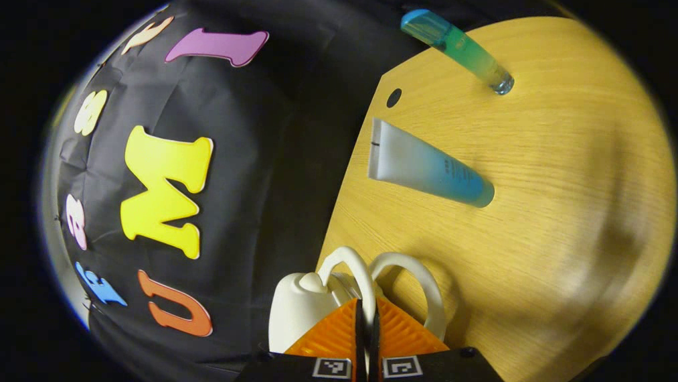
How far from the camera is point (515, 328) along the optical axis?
86 mm

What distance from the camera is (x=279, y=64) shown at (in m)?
0.453

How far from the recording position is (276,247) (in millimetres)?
526

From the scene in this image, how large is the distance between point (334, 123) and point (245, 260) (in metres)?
0.470

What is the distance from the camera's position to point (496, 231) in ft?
0.472

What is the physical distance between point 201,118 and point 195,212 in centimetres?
27.2

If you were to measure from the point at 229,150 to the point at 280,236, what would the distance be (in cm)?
28.0

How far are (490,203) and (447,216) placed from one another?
2.16 inches

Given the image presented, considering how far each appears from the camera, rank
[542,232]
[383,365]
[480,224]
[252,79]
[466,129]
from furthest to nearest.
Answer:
[252,79], [466,129], [480,224], [542,232], [383,365]

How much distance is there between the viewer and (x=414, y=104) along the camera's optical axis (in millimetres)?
338

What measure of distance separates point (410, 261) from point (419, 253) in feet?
0.264

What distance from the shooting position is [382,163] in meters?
0.112

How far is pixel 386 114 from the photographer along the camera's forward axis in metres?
0.429

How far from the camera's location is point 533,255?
103mm

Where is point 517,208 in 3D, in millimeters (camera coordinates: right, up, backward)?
(147, -13, -131)

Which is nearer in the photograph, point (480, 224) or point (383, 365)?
point (383, 365)

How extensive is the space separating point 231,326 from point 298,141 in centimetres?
70.0

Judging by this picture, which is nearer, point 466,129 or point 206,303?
point 466,129

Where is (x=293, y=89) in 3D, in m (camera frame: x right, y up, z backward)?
(-0.123, 0.293, -0.477)

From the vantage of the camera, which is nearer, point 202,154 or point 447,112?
point 447,112

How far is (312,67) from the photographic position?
0.471 metres

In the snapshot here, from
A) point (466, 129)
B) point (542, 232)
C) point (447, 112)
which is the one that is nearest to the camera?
point (542, 232)

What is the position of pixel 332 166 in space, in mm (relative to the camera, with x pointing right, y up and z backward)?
(-16, 70, -534)
